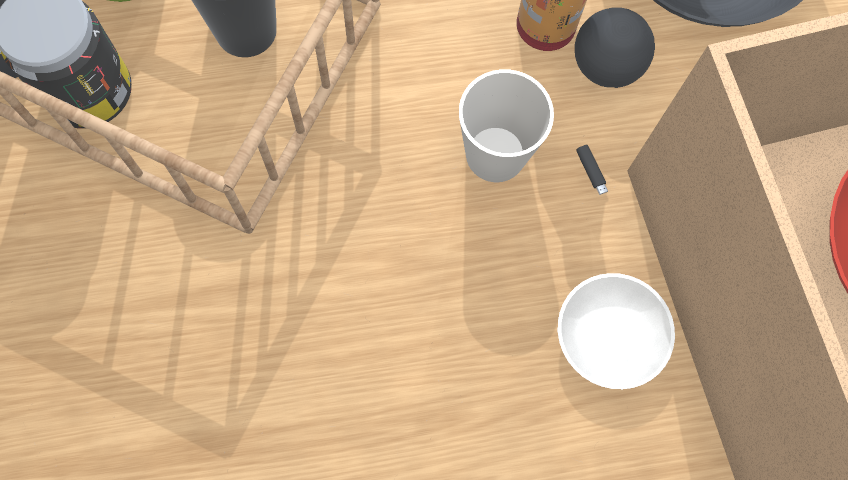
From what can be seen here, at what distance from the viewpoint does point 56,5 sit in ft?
2.299

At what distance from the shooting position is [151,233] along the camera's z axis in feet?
2.531

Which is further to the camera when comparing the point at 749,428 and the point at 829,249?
the point at 829,249

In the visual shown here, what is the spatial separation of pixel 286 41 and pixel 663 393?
43.7 cm

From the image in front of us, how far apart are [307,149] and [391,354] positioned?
19.0 centimetres

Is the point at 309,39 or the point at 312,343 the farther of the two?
the point at 312,343

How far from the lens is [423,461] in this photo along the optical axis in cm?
72.4

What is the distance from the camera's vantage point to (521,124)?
779mm

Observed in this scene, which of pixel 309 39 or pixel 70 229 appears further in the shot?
pixel 70 229

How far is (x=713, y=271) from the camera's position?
2.185 feet

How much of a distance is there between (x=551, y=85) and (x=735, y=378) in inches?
11.70

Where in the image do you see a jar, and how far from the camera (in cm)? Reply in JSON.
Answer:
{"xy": [65, 55], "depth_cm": 69.0}

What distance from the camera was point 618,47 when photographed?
76.0 centimetres

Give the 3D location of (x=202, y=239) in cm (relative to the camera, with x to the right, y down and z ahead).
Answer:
(-18.2, 0.0, 77.1)

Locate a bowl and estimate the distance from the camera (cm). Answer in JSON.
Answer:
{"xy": [616, 331], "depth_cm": 75.2}

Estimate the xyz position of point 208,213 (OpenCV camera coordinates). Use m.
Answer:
(-0.176, -0.022, 0.767)

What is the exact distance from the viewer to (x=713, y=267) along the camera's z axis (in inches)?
26.15

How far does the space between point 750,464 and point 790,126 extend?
27.8 cm

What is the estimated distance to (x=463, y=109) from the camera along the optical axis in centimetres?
72.2
